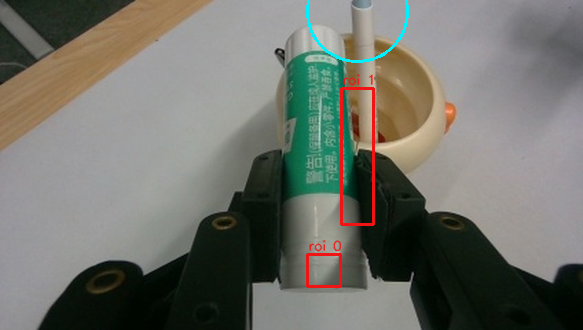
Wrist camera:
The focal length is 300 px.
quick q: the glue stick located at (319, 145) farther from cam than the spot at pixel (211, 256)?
Yes
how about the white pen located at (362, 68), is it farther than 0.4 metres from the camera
No
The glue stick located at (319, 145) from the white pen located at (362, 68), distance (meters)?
0.107
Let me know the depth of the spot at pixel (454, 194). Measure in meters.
0.247
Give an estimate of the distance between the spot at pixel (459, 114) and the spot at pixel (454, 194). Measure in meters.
0.084
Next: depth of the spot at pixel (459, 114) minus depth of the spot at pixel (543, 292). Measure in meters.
0.220
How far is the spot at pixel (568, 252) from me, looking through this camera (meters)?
0.229
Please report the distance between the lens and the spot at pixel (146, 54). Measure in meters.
0.307
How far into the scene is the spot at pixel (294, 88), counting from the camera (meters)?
0.118
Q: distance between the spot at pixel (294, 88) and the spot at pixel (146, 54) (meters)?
0.257
